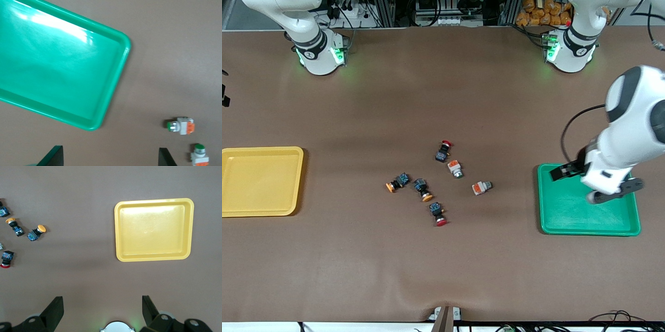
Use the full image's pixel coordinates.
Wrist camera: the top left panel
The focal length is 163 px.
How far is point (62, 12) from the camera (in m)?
0.341
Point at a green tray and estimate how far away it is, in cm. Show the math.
Position in the image: (111, 77)
Endpoints: (27, 109), (63, 8)
Apparent span = √((63 - 27)² + (109 - 8)²) = 107 px
Real span ≈ 24.9 cm
Depth = focal length · real span / apparent span = 163 · 24.9 / 107 = 37.9 cm
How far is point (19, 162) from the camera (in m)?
0.463
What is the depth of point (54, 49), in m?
0.382
